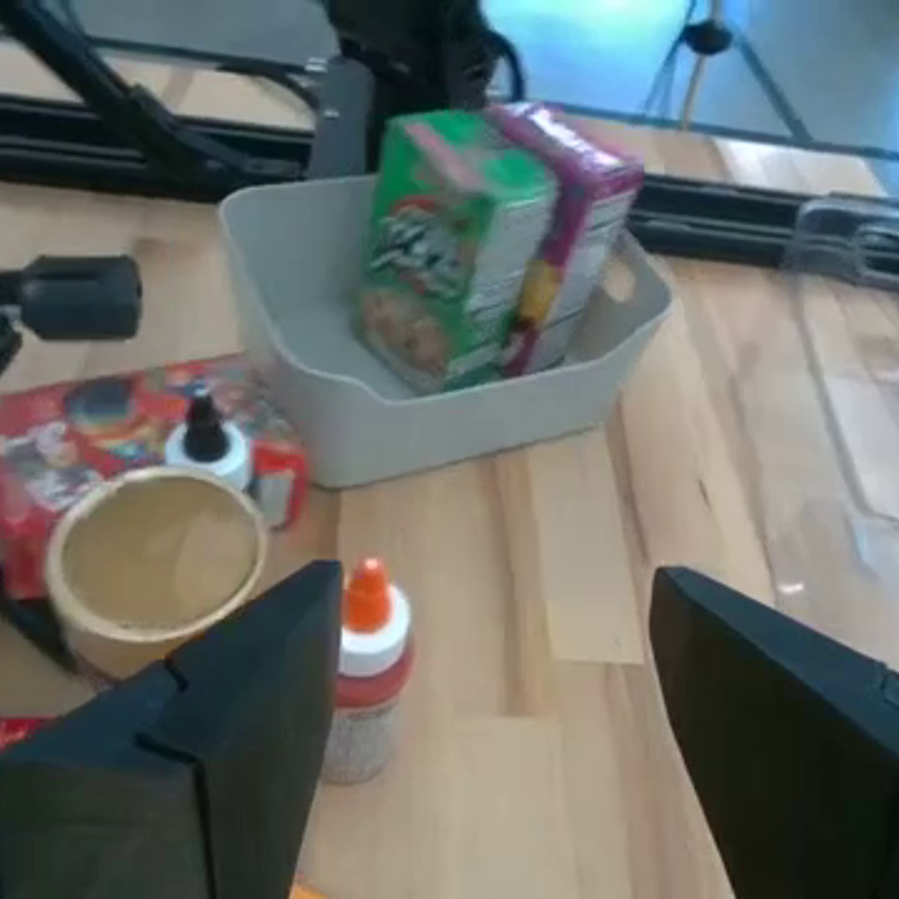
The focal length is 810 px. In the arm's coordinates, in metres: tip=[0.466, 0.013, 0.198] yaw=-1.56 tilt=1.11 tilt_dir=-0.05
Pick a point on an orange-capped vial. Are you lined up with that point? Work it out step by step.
Orange-capped vial: at (365, 635)
Going straight down, the gripper lands: below the image
Offset right in the image ≈ -0.016 m
Offset up in the image ≈ 0.057 m
Image right, in the arm's axes = (cos(yaw), sin(yaw)) = (cos(-1.56), sin(-1.56)) = (0.011, -1.000)
Image up, in the arm's axes = (-sin(yaw), cos(yaw)) = (1.000, 0.011)
Move = offset right × image right + offset up × image up = -0.016 × (0.011, -1.000) + 0.057 × (1.000, 0.011) = (0.057, 0.017) m
New position = tip + move = (0.466, 0.013) + (0.057, 0.017) = (0.523, 0.030) m
Distance to move = √(0.057² + 0.017²) = 0.059 m
Lined up (within 0.02 m)? 0.059 ≥ 0.02, so no
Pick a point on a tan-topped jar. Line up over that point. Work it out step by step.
Tan-topped jar: at (158, 555)
Going straight down, the gripper lands: below the image
Offset right in the image ≈ -0.076 m
Offset up in the image ≈ 0.072 m
Image right, in the arm's axes = (cos(yaw), sin(yaw)) = (cos(-1.56), sin(-1.56)) = (0.011, -1.000)
Image up, in the arm's axes = (-sin(yaw), cos(yaw)) = (1.000, 0.011)
Move = offset right × image right + offset up × image up = -0.076 × (0.011, -1.000) + 0.072 × (1.000, 0.011) = (0.071, 0.077) m
New position = tip + move = (0.466, 0.013) + (0.071, 0.077) = (0.537, 0.090) m
Distance to move = √(0.071² + 0.077²) = 0.105 m
Lined up to begin with (within 0.02 m)? 0.105 ≥ 0.02, so no
